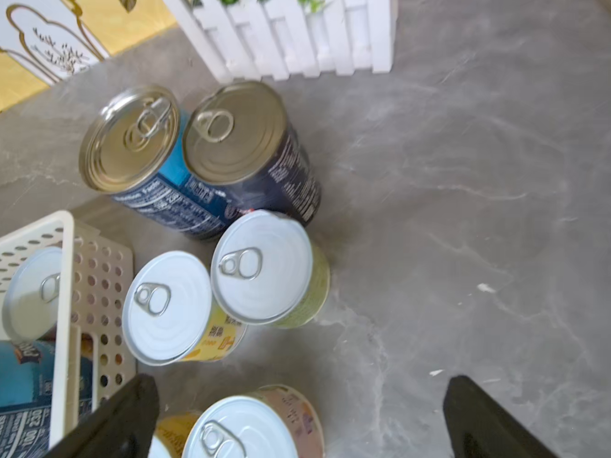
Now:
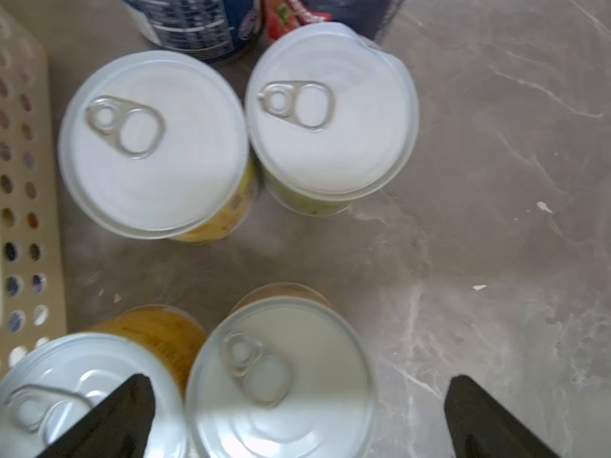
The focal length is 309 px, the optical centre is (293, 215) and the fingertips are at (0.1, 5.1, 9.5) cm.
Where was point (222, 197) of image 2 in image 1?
[200, 331]
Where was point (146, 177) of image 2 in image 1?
[162, 326]
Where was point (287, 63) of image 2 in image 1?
[233, 241]
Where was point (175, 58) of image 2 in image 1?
[177, 253]
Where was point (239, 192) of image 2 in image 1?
[215, 325]
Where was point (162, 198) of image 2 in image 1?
[170, 337]
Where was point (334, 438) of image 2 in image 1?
out of view
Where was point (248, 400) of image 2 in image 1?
out of view
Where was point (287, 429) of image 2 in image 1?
out of view
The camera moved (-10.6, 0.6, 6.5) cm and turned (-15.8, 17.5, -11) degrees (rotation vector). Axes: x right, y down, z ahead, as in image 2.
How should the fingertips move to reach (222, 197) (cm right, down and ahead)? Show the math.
In image 1: (200, 331)
Lens distortion: small
With the camera's turn undone = (200, 331) rotated by (15.8, -17.5, 11) degrees = (77, 220)
Disparity in x = 77 − 222 = -145 px
Pixels from centre = 77 − 293 = -216 px
Depth = (focal length × move right − pixels from centre × move ahead) ÷ disparity = (309 × (-10.6) − (-216) × 6.5) ÷ (-145) = (-3275.4 − (-1404)) ÷ (-145) = -1871.4 ÷ (-145) = 12.9 cm
Right of the camera = (x − centre x) × depth ÷ focal length = (222 − 293) × 12.9 ÷ 309 = -3.0 cm
Down from the camera = (y − centre y) × depth ÷ focal length = (197 − 215) × 12.9 ÷ 309 = -0.8 cm
From the fingertips = (right, down, depth) − fingertips = (-3.0, -0.8, 12.9) − (0.1, 5.1, 9.5) = (-3.1, -5.9, 3.4) cm
Is that point where the fingertips would close? no
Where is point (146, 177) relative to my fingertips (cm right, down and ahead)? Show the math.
In image 1: (162, 326)
Lens distortion: small
With the camera's turn undone = (162, 326) rotated by (15.8, -17.5, 11) degrees = (26, 209)
Disparity in x = 26 − 146 = -120 px
Pixels from centre = 26 − 293 = -267 px
Depth = (focal length × move right − pixels from centre × move ahead) ÷ disparity = (309 × (-10.6) − (-267) × 6.5) ÷ (-120) = (-3275.4 − (-1735.5)) ÷ (-120) = -1539.9 ÷ (-120) = 12.8 cm
Right of the camera = (x − centre x) × depth ÷ focal length = (146 − 293) × 12.8 ÷ 309 = -6.1 cm
Down from the camera = (y − centre y) × depth ÷ focal length = (177 − 215) × 12.8 ÷ 309 = -1.6 cm
From the fingertips = (right, down, depth) − fingertips = (-6.1, -1.6, 12.8) − (0.1, 5.1, 9.5) = (-6.2, -6.7, 3.3) cm
Is that point where the fingertips would close? no
